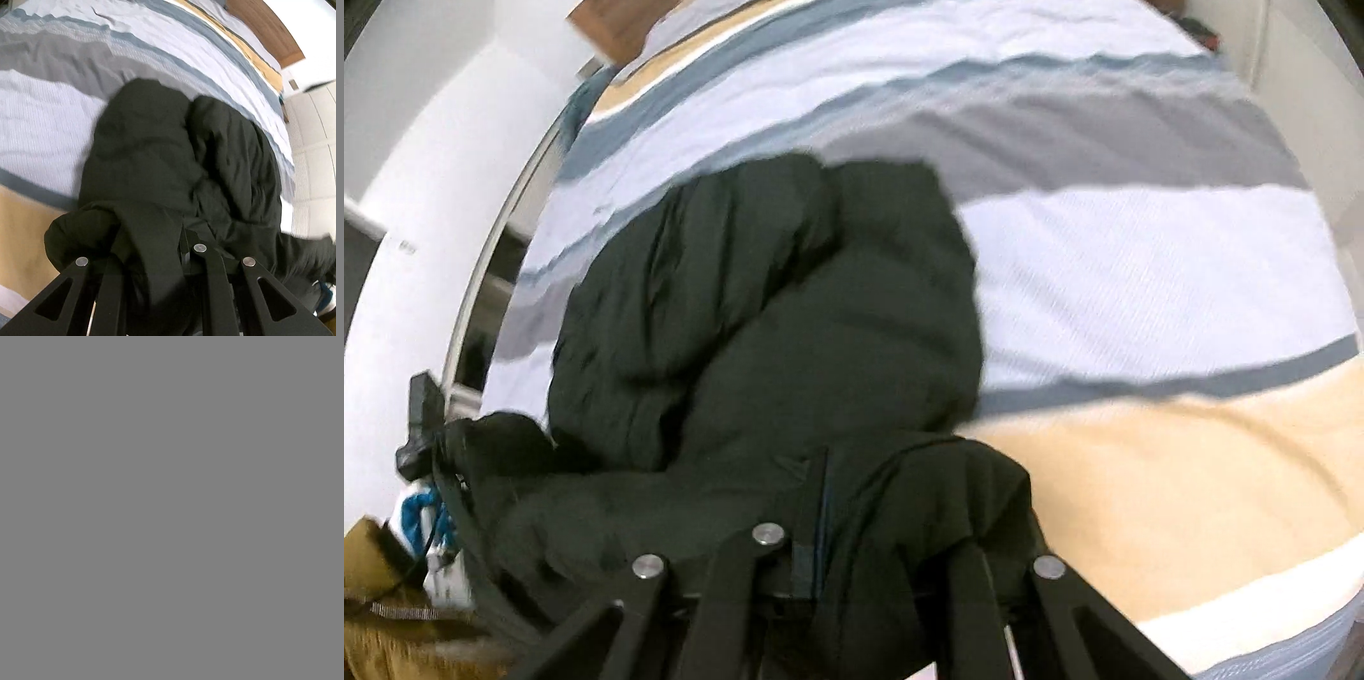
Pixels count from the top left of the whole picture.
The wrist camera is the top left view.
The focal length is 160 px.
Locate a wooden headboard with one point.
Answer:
[269,28]

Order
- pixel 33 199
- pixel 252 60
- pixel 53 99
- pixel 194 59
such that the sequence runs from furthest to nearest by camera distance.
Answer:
1. pixel 252 60
2. pixel 194 59
3. pixel 53 99
4. pixel 33 199

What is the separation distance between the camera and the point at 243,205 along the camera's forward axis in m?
0.237

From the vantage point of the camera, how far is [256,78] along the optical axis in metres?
0.755

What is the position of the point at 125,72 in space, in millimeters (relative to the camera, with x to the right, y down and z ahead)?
(-87, -203, 285)

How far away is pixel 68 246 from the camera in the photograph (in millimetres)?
88

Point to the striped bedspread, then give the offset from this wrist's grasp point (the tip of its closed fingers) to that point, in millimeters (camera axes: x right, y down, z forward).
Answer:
(32, 123), offset (-205, -113, 44)

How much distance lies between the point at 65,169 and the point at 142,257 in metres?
0.191

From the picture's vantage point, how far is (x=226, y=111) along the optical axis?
0.262m

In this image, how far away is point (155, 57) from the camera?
0.342 metres

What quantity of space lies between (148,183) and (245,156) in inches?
6.84

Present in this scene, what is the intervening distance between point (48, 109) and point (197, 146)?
0.801 feet

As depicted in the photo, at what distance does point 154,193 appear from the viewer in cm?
18.0

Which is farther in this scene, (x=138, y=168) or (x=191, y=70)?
(x=191, y=70)

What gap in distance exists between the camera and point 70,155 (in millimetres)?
202

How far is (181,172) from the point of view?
20.9 cm

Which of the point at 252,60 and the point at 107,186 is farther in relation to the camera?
the point at 252,60

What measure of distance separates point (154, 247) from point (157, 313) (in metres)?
0.035

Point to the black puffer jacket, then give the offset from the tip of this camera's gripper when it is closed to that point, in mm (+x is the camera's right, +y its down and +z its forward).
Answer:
[161,160], offset (-5, -51, 70)

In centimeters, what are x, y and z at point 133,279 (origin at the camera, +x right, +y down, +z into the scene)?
(-1.7, 5.4, 6.2)
